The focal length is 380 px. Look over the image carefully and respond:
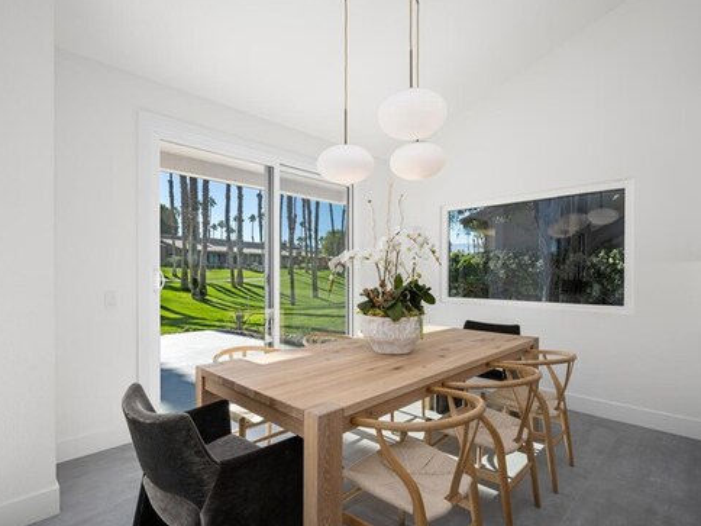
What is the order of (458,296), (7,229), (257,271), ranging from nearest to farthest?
(7,229) < (257,271) < (458,296)

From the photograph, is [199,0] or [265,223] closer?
[199,0]

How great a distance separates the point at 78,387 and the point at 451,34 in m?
3.83

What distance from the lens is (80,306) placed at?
7.85ft

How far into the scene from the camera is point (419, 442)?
5.80ft

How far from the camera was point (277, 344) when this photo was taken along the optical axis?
364 cm

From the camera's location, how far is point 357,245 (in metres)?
4.57

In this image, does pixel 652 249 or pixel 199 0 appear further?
pixel 652 249

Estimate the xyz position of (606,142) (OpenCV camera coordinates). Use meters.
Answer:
(2.15, -1.01, 3.45)

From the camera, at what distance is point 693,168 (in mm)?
3072

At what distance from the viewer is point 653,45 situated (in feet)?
10.8

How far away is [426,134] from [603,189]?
2.38 metres

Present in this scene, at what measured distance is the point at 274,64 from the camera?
299 cm

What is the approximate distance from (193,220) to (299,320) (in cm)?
150

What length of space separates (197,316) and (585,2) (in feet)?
13.3

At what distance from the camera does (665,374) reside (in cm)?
314

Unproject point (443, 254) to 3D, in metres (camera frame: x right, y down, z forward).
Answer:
(1.06, -0.09, 4.56)

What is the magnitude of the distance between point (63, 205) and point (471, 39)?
3.37 m

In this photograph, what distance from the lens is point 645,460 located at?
2605 mm

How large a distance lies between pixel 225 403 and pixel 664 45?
13.5 feet

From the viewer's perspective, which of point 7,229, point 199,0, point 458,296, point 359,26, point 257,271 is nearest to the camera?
point 7,229

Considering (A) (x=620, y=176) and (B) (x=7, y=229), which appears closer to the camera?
(B) (x=7, y=229)

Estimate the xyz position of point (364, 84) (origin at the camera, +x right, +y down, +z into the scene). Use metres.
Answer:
(0.11, -1.60, 3.57)
